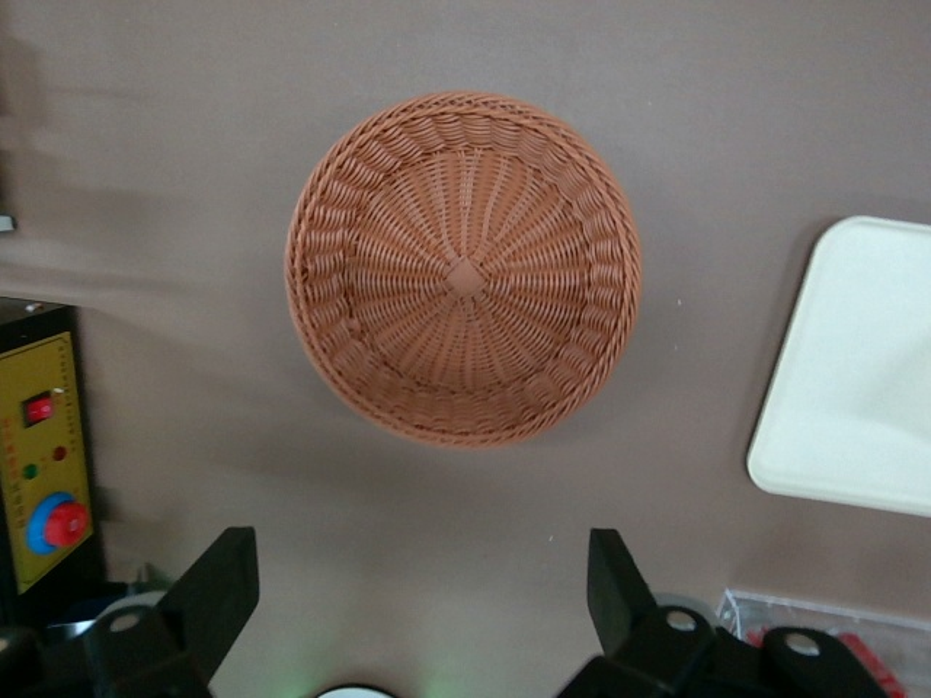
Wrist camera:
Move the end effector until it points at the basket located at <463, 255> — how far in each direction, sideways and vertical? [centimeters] right: 0.9 and up: 8.4
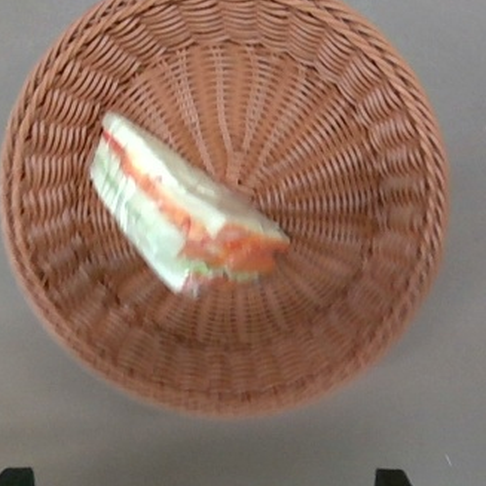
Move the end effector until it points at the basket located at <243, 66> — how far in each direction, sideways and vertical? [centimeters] right: 0.7 and up: 16.6
